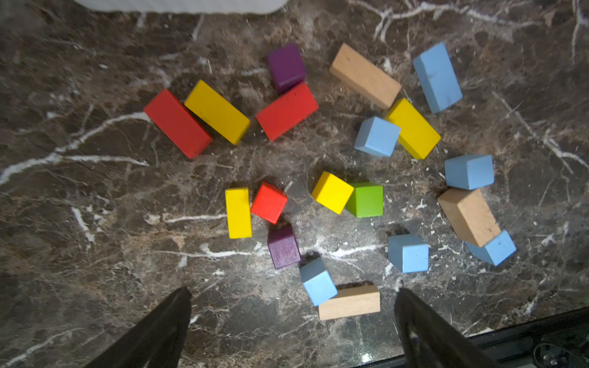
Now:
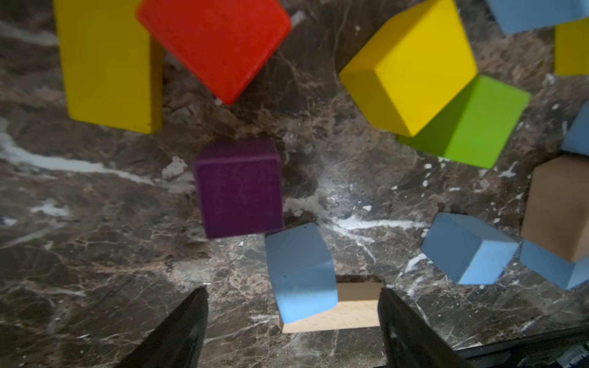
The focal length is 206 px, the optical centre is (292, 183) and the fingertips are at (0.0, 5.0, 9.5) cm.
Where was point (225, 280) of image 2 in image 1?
[286, 295]
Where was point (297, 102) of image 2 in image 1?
[298, 208]
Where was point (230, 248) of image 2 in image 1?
[285, 277]
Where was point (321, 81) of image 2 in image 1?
[305, 199]
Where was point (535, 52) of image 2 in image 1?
[398, 155]
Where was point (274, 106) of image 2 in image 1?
[290, 213]
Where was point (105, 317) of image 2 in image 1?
[236, 323]
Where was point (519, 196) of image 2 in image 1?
[439, 215]
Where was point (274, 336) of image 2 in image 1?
[319, 329]
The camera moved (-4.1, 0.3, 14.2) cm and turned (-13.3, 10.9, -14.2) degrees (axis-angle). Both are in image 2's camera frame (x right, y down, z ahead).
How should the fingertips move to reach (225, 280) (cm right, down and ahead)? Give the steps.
Same point in image 1: (286, 295)
Lens distortion: small, but non-square pixels can throw off triangulation
Estimated depth ≈ 12.2 cm
Right of the camera ≈ -4.0 cm
Down from the camera ≈ 5.4 cm
From the fingertips = (right, down, depth) − fingertips = (-4.0, 5.4, 12.2) − (0.0, 5.0, 9.5) = (-4.0, 0.4, 2.7) cm
Would the fingertips close on that exact spot? no
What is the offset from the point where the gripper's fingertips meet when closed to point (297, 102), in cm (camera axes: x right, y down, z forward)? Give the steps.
Same point in image 1: (298, 208)
Lens distortion: small, but non-square pixels can throw off triangulation
Estimated depth ≈ 9.3 cm
Right of the camera ≈ 0.2 cm
Down from the camera ≈ -3.4 cm
From the fingertips = (right, down, depth) − fingertips = (0.2, -3.4, 9.3) − (0.0, 5.0, 9.5) = (0.2, -8.4, -0.2) cm
Would the fingertips close on that exact spot? no
